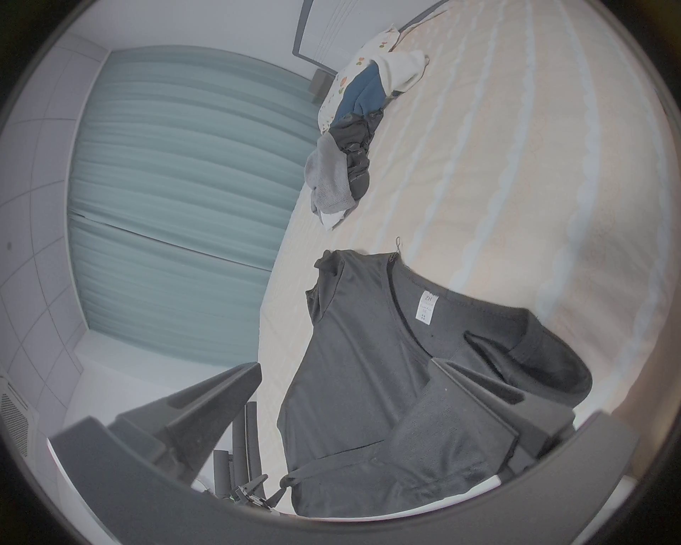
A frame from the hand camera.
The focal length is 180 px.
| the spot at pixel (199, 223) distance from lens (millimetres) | 1343 |
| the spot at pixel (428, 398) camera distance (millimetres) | 141 |
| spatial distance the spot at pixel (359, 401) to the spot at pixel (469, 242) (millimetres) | 238 |
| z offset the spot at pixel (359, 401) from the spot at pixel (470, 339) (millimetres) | 91 |
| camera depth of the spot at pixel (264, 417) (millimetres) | 682 |
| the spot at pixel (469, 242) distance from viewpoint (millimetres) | 154 |
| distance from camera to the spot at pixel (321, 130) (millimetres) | 1072 |
